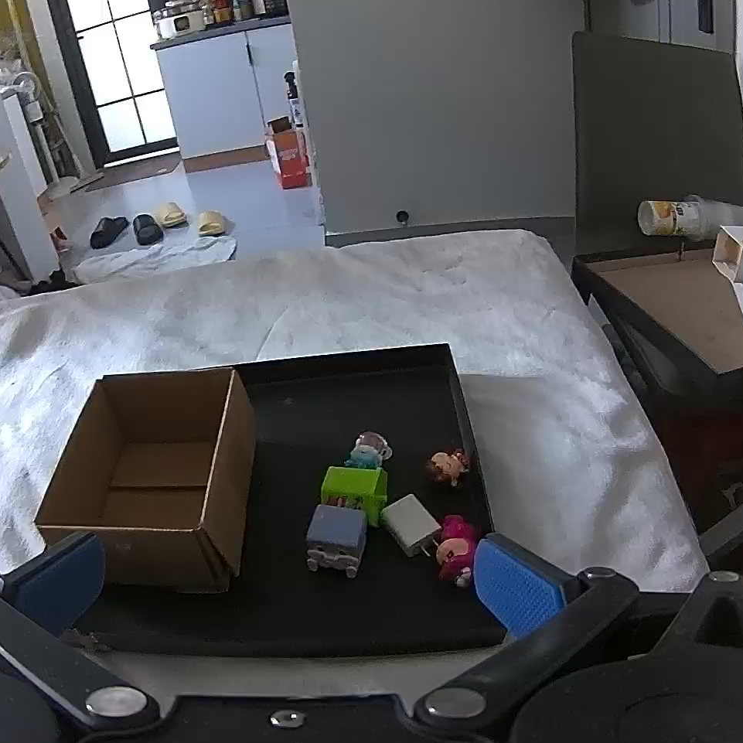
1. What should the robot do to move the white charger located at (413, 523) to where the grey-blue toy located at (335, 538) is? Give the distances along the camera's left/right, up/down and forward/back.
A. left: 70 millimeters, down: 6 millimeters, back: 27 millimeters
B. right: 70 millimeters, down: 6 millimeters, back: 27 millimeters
A
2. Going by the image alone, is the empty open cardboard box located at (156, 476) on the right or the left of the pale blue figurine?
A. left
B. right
A
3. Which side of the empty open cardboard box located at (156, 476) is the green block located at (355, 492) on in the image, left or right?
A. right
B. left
A
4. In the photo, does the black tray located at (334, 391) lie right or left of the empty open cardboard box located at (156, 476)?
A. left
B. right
B
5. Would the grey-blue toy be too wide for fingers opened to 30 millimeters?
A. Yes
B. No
A
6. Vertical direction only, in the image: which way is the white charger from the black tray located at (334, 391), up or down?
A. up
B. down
B
